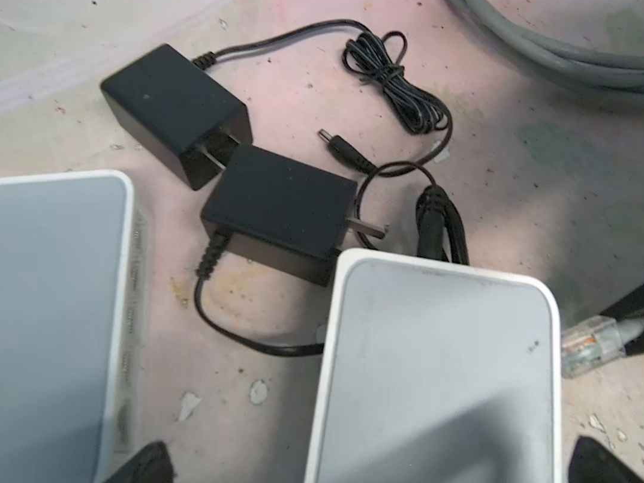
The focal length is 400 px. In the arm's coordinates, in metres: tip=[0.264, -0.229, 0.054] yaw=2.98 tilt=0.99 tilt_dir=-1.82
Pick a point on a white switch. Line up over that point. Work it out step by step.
White switch: at (435, 392)
Going straight down, the gripper lands at: (356, 460)
Offset right in the image: about 0.022 m
Offset up in the image: about 0.016 m
Image right, in the arm's axes = (cos(yaw), sin(yaw)) = (cos(2.98), sin(2.98)) = (-0.987, 0.161)
Image up, in the arm's axes = (-sin(yaw), cos(yaw)) = (-0.161, -0.987)
Move = offset right * image right + offset up * image up = 0.022 * (-0.987, 0.161) + 0.016 * (-0.161, -0.987) = (-0.024, -0.012) m
Target = tip + move = (0.264, -0.229) + (-0.024, -0.012) = (0.240, -0.241) m
Length of the move = sqrt((-0.024)^2 + (-0.012)^2) = 0.027 m
Already lined up (within 0.02 m)? 0.027 >= 0.02, so no
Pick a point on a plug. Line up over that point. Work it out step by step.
Plug: at (593, 345)
Going straight down, the gripper lands at: (356, 460)
Offset right in the image: about 0.073 m
Offset up in the image: about 0.028 m
Image right, in the arm's axes = (cos(yaw), sin(yaw)) = (cos(2.98), sin(2.98)) = (-0.987, 0.161)
Image up, in the arm's axes = (-sin(yaw), cos(yaw)) = (-0.161, -0.987)
Move = offset right * image right + offset up * image up = 0.073 * (-0.987, 0.161) + 0.028 * (-0.161, -0.987) = (-0.077, -0.016) m
Target = tip + move = (0.264, -0.229) + (-0.077, -0.016) = (0.187, -0.245) m
Length of the move = sqrt((-0.077)^2 + (-0.016)^2) = 0.079 m
Already lined up (within 0.02 m)? 0.079 >= 0.02, so no
